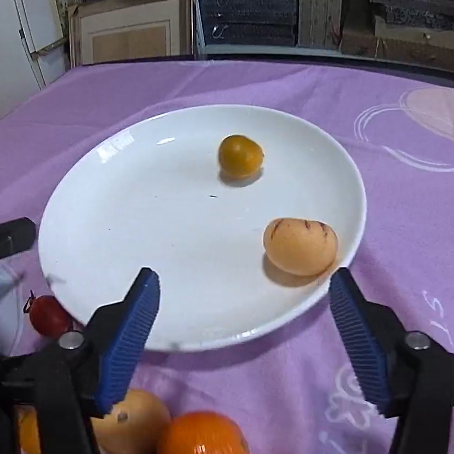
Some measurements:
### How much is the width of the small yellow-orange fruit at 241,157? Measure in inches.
1.5 in

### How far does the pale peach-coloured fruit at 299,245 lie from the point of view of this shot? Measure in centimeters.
19.1 cm

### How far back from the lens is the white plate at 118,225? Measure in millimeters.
270 mm

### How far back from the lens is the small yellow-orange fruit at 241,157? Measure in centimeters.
28.2 cm

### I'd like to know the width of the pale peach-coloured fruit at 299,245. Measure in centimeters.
4.5 cm

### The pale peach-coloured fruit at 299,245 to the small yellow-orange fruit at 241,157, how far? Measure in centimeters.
11.4 cm

